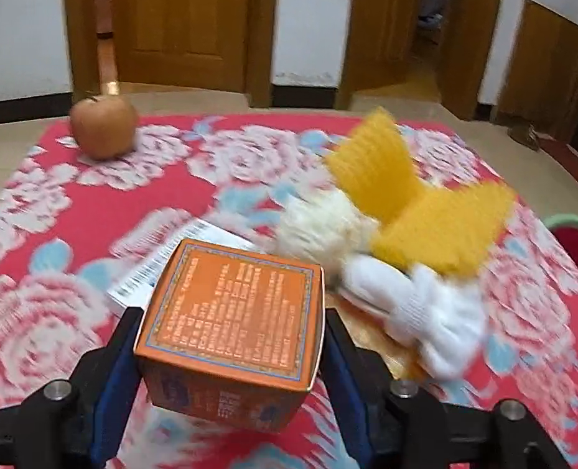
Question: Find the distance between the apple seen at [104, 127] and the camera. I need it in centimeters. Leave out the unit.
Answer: 31.4

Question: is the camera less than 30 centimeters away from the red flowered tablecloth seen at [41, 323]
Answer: yep

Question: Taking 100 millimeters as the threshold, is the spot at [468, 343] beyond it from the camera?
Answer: yep

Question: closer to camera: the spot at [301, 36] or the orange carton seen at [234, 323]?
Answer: orange carton seen at [234, 323]

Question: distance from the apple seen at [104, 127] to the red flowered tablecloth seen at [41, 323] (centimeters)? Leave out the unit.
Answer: 19.8

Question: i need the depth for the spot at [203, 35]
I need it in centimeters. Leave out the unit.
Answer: 177.7

